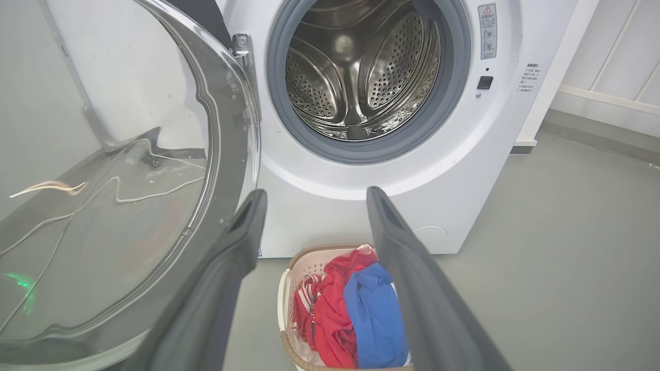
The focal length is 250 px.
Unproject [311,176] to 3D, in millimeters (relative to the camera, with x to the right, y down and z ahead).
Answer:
(-37, -4, 539)

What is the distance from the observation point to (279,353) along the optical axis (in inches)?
20.30

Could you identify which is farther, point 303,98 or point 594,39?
point 594,39

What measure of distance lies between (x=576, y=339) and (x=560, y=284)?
15.4 cm

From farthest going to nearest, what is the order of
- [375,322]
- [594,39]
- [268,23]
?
[594,39] > [375,322] > [268,23]

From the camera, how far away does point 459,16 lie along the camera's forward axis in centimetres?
37.7

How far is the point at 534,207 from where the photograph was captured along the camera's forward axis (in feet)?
2.952

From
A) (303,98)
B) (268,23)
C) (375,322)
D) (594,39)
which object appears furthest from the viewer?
(594,39)

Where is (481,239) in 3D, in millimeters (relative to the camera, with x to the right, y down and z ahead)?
(476, 189, 781)

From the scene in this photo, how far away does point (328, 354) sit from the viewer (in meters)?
0.428

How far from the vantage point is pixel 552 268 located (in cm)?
69.2

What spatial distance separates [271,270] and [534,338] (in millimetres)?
638

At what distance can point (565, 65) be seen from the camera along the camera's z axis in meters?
1.000

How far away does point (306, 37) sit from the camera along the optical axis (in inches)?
28.04

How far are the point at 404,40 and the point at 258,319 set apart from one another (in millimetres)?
839

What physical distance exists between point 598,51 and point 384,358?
1.891 meters

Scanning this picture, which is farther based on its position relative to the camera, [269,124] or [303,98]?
[303,98]

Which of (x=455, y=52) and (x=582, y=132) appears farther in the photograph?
(x=582, y=132)

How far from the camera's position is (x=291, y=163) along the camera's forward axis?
0.518 metres

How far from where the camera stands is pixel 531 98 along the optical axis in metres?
0.437

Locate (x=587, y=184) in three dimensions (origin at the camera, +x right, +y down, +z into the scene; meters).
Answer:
(1.091, 0.022, 1.018)

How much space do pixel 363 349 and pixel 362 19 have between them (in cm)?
78.5

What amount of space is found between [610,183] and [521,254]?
739 mm
